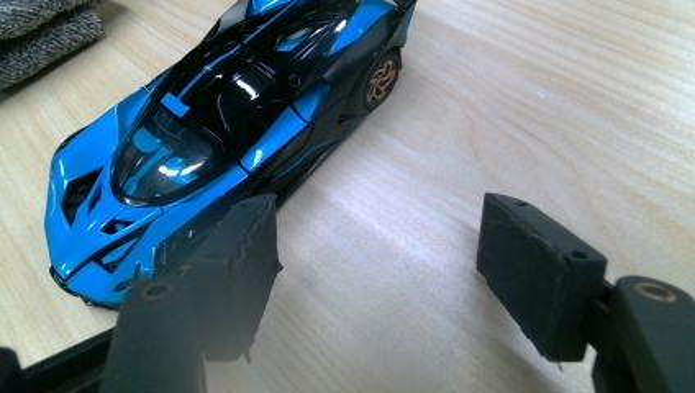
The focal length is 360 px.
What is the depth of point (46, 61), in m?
0.172
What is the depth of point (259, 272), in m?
0.080
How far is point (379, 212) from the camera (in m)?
0.120
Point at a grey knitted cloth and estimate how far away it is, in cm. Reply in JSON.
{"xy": [46, 28], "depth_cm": 16.5}
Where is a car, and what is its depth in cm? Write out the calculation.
Position in the image: (220, 135)
Edge pixels: (174, 65), (282, 199)
Size in pixels = √((282 - 174)² + (199 - 65)²) = 172 px
Real size ≈ 5.7 cm
Depth = focal length · real size / size in pixels = 360 · 5.7 / 172 = 11.9 cm
